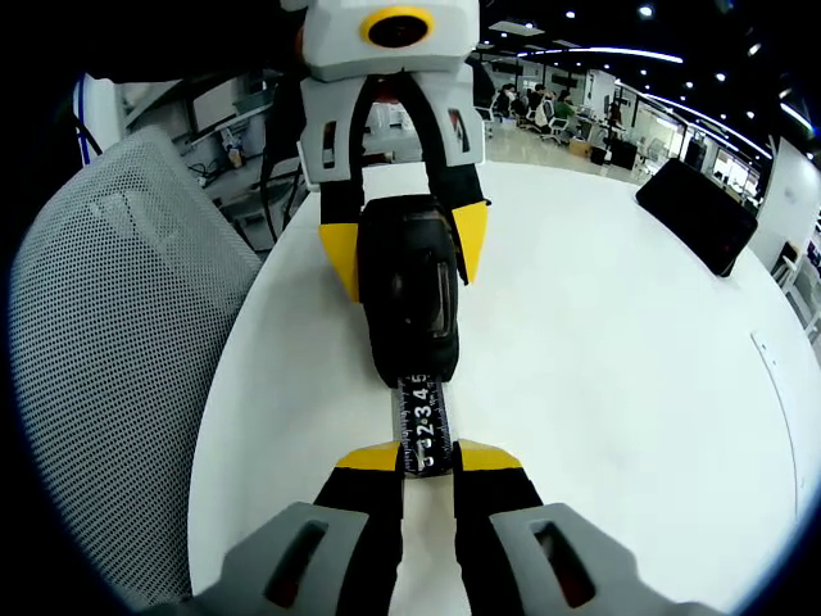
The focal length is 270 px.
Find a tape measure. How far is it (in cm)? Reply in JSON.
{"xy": [423, 420], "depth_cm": 12.4}
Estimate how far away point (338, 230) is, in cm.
13.1
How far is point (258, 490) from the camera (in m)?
0.10
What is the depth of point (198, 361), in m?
0.16
